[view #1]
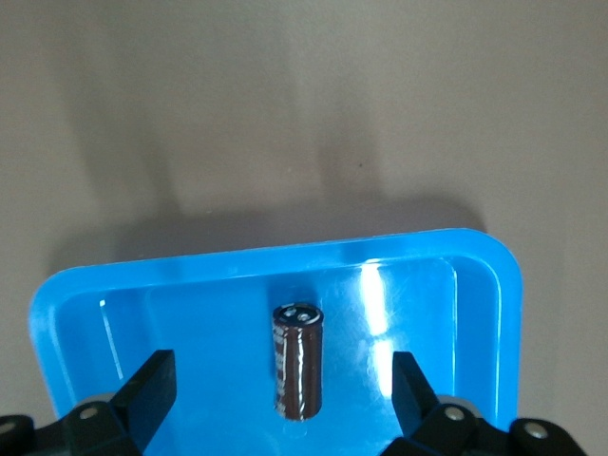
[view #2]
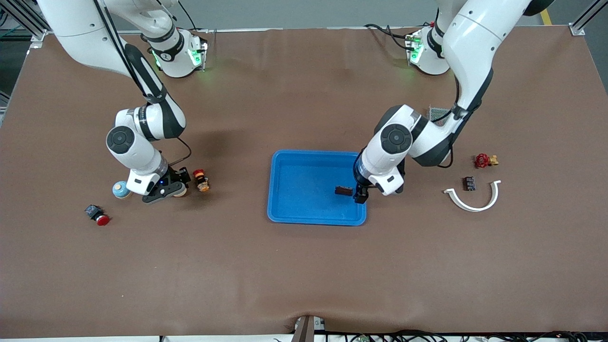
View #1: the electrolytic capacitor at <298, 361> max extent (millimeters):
67
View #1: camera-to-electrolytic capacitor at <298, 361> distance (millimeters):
201
